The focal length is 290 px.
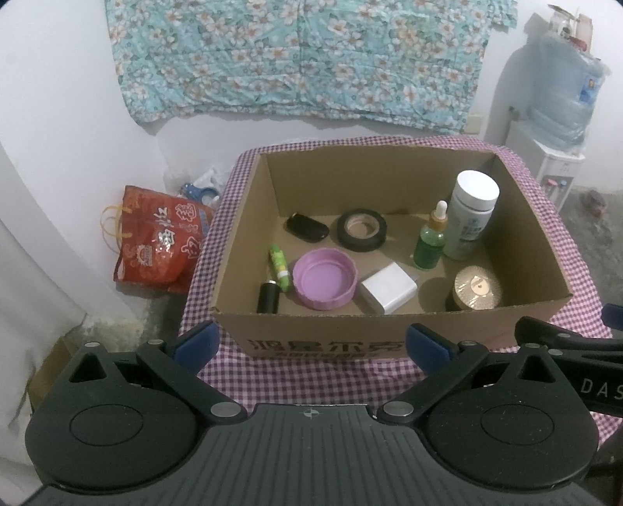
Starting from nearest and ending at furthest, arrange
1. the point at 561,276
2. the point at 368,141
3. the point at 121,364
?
the point at 121,364, the point at 561,276, the point at 368,141

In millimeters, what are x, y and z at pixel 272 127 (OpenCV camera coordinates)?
(-138, -452, 939)

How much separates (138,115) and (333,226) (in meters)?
0.870

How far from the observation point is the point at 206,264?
36.9 cm

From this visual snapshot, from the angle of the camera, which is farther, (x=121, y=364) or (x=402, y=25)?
(x=402, y=25)

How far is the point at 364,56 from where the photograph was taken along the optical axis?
72.5cm

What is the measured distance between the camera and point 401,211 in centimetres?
38.3

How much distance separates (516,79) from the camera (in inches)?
27.97

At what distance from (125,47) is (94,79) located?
0.561 ft

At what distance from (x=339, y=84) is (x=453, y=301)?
2.565 ft

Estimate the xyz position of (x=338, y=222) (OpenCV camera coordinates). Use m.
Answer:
(0.032, -0.044, 0.370)

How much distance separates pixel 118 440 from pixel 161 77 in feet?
3.458

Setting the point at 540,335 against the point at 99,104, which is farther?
the point at 99,104

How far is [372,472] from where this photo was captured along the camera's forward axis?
42 millimetres

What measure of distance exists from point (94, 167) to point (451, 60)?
3.697 feet

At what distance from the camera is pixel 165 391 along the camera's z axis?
69 millimetres

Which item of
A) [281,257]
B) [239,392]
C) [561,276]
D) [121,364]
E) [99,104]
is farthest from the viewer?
[99,104]

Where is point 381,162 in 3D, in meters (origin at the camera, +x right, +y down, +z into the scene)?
(0.082, -0.112, 0.328)

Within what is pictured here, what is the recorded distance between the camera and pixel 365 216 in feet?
1.229

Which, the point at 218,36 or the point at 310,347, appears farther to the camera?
the point at 218,36

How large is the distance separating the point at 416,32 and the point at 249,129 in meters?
0.654

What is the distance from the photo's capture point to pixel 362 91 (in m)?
0.816

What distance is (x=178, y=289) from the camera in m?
0.779
